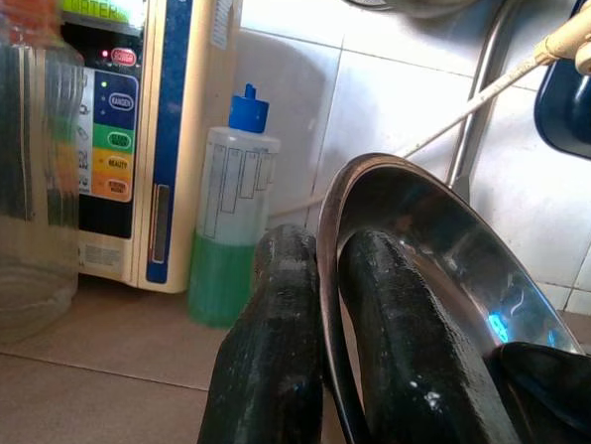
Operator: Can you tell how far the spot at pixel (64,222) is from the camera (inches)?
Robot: I'd estimate 12.4 inches.
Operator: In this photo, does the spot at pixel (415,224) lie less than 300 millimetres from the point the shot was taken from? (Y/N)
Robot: Y
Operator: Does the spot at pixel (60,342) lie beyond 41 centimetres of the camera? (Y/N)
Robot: N
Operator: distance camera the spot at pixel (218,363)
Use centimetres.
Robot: It's 6.4 centimetres away.
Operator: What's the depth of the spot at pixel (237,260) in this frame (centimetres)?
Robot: Estimated at 33.7 centimetres.
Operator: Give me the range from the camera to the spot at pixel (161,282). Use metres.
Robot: I'd say 0.350 metres.
